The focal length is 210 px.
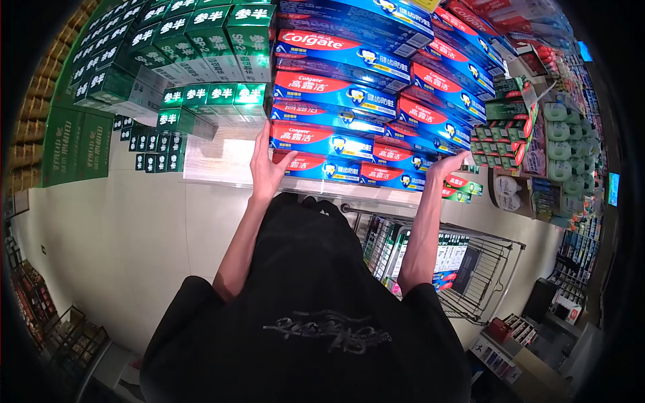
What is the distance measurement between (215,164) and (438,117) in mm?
594

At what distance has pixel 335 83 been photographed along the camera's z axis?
32.9cm

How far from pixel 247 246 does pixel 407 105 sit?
442 millimetres

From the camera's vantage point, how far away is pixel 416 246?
0.407 meters

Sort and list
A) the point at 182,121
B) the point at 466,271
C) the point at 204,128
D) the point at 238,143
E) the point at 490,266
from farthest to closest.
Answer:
the point at 466,271, the point at 490,266, the point at 238,143, the point at 204,128, the point at 182,121

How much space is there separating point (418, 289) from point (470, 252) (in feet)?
3.221

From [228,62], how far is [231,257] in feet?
1.185

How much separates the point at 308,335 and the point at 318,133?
1.253 feet

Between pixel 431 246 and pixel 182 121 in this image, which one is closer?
pixel 182 121

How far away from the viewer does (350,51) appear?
0.866 feet

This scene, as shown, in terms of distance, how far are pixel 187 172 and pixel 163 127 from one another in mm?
253

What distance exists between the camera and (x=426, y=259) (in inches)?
15.15

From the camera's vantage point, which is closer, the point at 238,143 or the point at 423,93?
the point at 423,93

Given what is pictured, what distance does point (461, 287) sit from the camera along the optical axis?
976 millimetres

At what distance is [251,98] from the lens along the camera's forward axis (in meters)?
0.307

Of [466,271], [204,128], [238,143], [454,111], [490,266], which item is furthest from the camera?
[466,271]

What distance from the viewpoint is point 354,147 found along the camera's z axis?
0.455m

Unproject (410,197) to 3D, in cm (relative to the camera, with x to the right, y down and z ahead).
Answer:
(31.3, -4.1, 65.8)

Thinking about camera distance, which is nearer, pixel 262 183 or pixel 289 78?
pixel 289 78

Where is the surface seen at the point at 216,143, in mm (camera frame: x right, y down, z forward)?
(-292, -188, 512)

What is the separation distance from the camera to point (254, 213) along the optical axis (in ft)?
1.314

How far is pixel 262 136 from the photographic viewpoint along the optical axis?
0.382 meters

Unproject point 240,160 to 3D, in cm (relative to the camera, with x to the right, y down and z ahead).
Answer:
(-22.2, -13.7, 54.0)
